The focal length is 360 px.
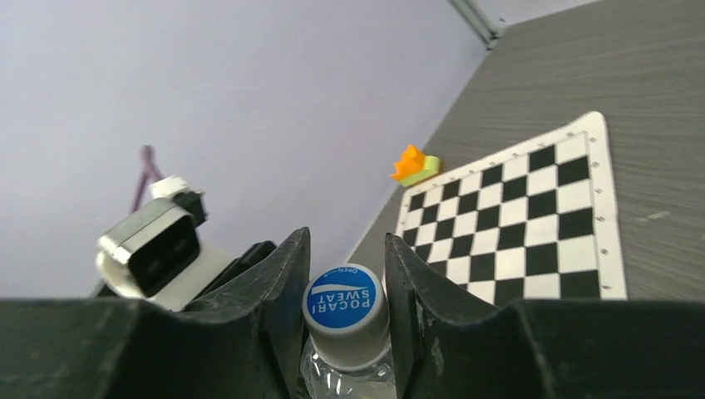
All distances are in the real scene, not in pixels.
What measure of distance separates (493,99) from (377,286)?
58.8 centimetres

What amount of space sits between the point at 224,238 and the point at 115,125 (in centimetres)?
26.6

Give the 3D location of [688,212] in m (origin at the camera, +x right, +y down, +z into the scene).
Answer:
(0.291, 0.010, 0.310)

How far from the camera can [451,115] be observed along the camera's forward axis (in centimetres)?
69.9

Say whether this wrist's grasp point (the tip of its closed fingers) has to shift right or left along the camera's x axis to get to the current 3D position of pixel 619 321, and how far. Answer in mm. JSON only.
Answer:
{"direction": "right", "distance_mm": 28}

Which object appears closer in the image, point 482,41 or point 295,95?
point 295,95

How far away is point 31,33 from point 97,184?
0.24m

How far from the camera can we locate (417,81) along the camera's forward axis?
767 millimetres

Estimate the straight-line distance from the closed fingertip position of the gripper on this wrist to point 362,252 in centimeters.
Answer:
53.8

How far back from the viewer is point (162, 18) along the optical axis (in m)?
0.58

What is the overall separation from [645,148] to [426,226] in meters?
0.29

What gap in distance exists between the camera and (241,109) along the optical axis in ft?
2.15

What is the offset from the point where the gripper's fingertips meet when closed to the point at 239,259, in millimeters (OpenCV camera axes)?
(-68, 20, 72)

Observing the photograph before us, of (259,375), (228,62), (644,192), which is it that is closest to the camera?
(259,375)

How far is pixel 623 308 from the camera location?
0.03 meters

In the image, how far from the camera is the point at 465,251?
481 millimetres

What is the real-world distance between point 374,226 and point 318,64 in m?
0.33

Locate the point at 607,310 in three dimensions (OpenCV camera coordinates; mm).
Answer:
(24, 11, 34)

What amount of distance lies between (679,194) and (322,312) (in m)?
0.37

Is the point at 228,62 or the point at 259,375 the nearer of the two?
the point at 259,375

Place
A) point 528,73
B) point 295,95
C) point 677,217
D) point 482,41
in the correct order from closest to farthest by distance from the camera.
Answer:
1. point 677,217
2. point 528,73
3. point 295,95
4. point 482,41

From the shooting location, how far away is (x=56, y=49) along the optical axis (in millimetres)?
540

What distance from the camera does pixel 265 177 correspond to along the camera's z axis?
69.8 cm

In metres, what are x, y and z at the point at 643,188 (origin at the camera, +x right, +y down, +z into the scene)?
(0.284, -0.012, 0.349)

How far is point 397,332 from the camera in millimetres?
105

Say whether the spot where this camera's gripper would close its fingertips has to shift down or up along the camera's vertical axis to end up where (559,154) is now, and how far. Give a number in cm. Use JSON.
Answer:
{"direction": "up", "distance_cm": 7.5}

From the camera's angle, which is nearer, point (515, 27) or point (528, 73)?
point (528, 73)
